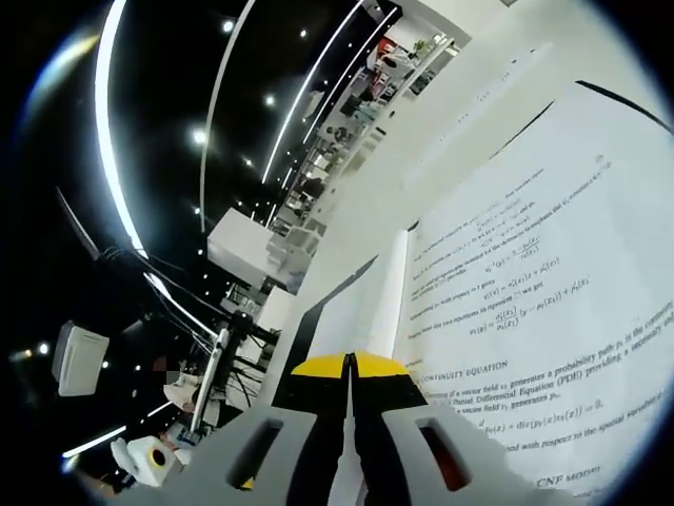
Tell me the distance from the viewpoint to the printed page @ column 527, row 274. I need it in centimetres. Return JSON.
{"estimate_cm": 7.4}
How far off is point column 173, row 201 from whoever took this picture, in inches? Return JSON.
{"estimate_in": 106.7}
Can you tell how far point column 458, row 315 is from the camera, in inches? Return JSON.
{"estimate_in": 4.0}
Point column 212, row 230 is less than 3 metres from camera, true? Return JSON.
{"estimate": false}
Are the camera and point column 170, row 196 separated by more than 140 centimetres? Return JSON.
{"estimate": true}
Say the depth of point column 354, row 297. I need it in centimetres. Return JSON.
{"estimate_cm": 25.7}
